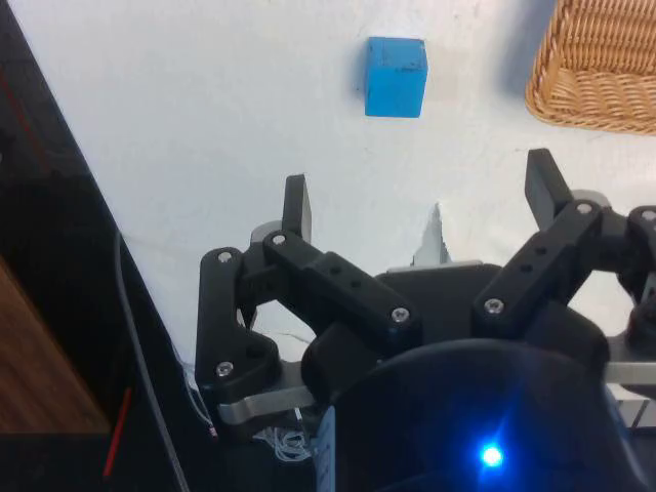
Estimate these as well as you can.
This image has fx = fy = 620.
The real width of the blue block near (396,75) is roughly five centimetres.
From the viewpoint of this photo, the blue block near (396,75) is fifty-three centimetres away.
As the crow flies, the basket near (600,71) to the blue block near (396,75) is nineteen centimetres.
